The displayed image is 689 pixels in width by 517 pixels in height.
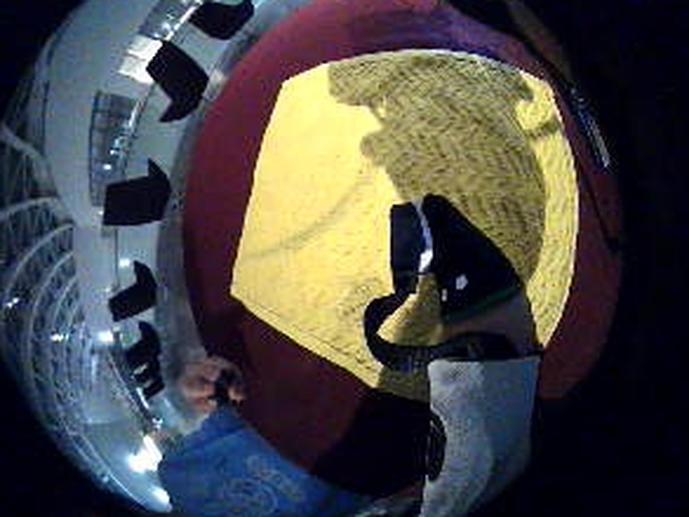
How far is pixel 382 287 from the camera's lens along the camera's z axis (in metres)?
0.116

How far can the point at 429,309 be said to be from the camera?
0.104 meters

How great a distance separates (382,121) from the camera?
0.107 meters

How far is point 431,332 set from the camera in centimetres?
10.3

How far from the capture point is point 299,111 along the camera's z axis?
0.137m

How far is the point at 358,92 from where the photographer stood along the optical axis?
0.112 m

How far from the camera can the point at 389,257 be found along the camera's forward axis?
0.370 feet

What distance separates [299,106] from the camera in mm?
137
